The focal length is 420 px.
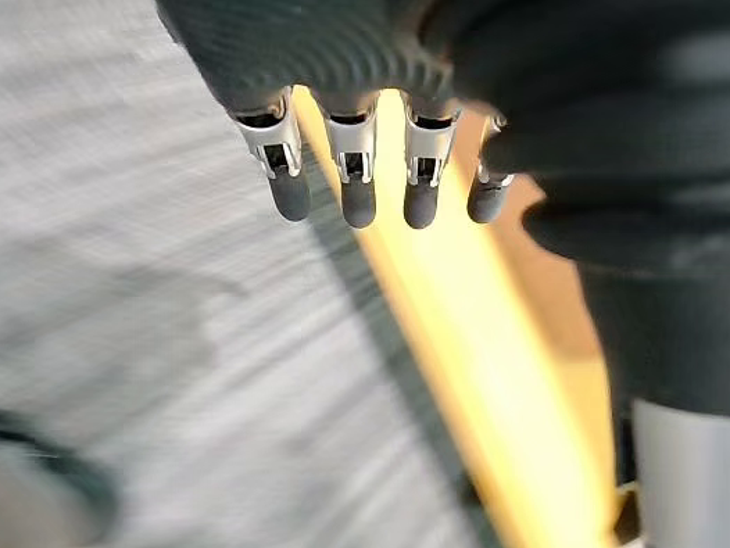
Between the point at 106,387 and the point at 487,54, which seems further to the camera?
the point at 106,387

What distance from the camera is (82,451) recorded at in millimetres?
418

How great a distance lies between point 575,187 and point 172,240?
500 millimetres

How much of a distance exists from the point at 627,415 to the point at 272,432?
0.49 metres

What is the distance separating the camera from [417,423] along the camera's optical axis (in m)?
0.61

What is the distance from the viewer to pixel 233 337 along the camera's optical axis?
1.667 ft

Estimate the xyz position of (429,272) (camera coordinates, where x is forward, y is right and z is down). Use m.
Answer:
(0.462, 0.072, -0.001)

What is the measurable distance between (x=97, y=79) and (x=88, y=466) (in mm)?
402

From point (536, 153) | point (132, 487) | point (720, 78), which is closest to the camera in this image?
point (720, 78)

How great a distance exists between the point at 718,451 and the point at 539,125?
0.06 metres

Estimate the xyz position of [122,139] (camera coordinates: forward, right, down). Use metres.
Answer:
(0.491, -0.264, -0.147)

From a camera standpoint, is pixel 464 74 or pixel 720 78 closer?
pixel 720 78

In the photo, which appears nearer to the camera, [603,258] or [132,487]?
[603,258]

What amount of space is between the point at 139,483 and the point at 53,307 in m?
0.19

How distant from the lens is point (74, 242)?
450 millimetres

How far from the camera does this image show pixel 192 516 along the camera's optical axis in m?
0.45

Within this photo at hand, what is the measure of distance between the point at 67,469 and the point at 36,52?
417mm

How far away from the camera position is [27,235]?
0.43 m

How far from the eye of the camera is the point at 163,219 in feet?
1.62

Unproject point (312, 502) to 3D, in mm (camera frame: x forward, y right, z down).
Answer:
(515, -64, 283)

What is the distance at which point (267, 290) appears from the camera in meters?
0.54

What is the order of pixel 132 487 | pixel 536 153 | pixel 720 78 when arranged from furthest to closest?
pixel 132 487
pixel 536 153
pixel 720 78

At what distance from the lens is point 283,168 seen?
0.500 ft
